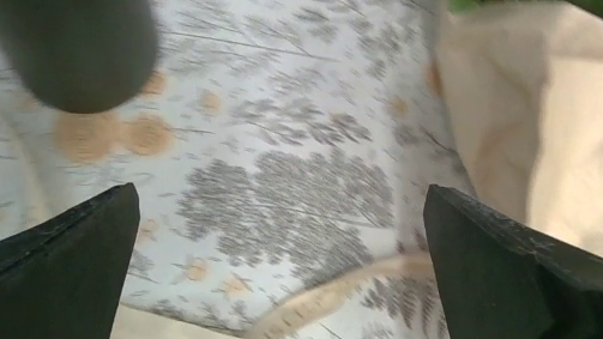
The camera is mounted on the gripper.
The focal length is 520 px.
For the gripper to distance itself from the cream ribbon at (152, 334), does it need to move left or right?
A) left
B) right
B
Hey, if I nudge the gripper 1 cm forward, are the fingertips going to end up short of the cream ribbon at (152, 334)?
A) No
B) Yes
B
